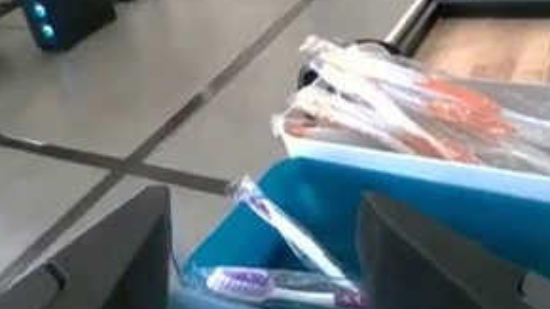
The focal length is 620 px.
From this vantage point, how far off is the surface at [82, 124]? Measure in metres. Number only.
2.607
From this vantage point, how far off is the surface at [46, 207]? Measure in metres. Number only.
2.125
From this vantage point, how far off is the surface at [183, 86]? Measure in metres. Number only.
2.712
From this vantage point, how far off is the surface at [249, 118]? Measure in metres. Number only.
2.350
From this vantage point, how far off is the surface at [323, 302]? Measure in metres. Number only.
0.317
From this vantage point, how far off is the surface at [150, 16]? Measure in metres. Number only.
3.569
